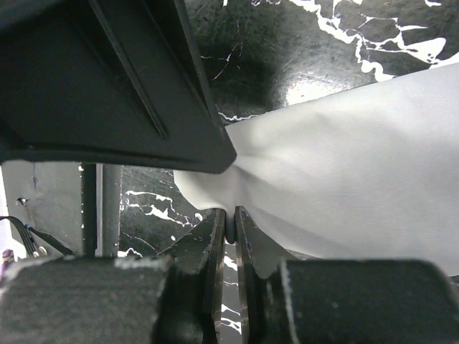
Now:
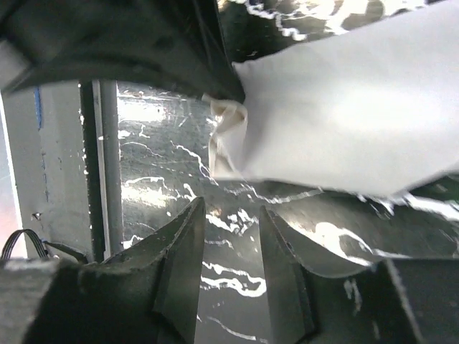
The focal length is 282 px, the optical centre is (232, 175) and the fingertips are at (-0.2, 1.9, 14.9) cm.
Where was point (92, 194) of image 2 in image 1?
[87, 192]
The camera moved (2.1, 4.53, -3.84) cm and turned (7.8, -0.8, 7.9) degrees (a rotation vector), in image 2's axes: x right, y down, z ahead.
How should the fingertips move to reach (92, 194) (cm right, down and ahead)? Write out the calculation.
In image 1: (87, 192)
Lens distortion: small
Corrected for the turn = (87, 192) rotated by (-7.8, 0.8, -7.9) degrees = (95, 251)
Disparity in y = 251 − 194 = 57 px
Pixels from centre = 251 − 175 = 76 px
Depth = (focal length × move down − pixels from centre × move ahead) / disparity = (282 × 4.53 − 76 × (-3.84)) / 57 = (1277.46 − (-291.84)) / 57 = 1569.3 / 57 = 27.5 cm
Right of the camera = (x − centre x) × depth / focal length = (92 − 232) × 27.5 / 282 = -13.7 cm
Down from the camera = (y − centre y) × depth / focal length = (194 − 175) × 27.5 / 282 = 1.9 cm
From the fingertips = (right, down, depth) − fingertips = (-13.7, 1.9, 27.5) − (-0.2, 1.9, 14.9) = (-13.5, 0.0, 12.6) cm
If I closed now, would that point be between the fingertips? no
